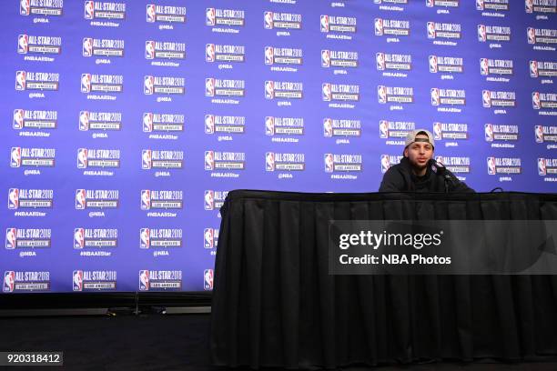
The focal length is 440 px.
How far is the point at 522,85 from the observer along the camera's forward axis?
443 centimetres

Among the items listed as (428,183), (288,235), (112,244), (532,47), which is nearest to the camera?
(288,235)

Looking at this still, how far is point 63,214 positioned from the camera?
3.77 meters

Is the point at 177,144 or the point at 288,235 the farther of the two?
the point at 177,144

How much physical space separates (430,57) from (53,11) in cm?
352

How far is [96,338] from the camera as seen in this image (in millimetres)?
2754

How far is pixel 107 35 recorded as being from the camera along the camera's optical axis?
3.98 meters

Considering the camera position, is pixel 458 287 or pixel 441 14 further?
pixel 441 14

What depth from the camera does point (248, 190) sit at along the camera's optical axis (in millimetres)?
2012

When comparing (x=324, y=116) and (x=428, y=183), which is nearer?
(x=428, y=183)

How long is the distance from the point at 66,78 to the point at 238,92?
4.95 feet

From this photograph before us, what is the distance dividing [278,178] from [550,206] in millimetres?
2295

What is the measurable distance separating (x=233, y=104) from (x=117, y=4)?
1383 mm

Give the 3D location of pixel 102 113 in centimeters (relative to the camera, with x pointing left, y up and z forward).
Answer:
(155, 63, 389)

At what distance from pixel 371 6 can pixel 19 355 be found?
158 inches

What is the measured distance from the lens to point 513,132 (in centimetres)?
434

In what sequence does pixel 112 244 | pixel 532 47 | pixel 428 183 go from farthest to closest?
1. pixel 532 47
2. pixel 112 244
3. pixel 428 183

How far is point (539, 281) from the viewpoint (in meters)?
2.07

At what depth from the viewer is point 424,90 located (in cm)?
429

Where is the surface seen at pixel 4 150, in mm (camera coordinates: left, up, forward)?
(2321, 296, 3754)

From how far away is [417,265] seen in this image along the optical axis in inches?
79.0

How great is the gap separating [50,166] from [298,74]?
7.66 ft

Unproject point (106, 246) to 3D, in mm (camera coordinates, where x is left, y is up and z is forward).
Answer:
(1461, -523, 3779)
